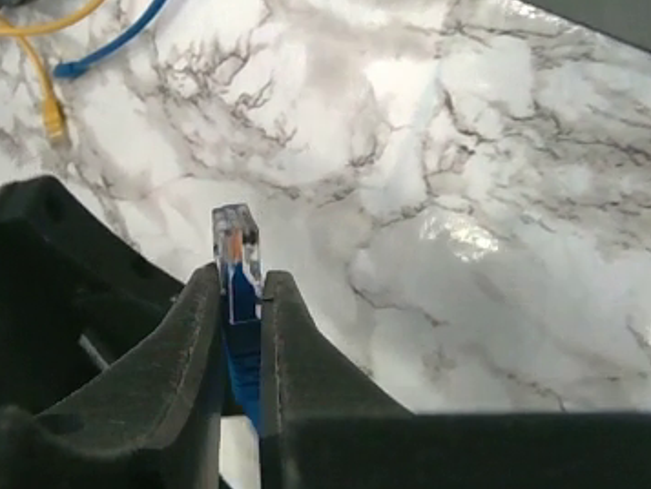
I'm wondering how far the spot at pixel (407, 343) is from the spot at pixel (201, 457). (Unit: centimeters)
22.2
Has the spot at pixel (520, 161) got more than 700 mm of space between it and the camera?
no
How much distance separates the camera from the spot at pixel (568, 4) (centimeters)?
22.8
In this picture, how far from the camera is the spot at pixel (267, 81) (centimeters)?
36.6
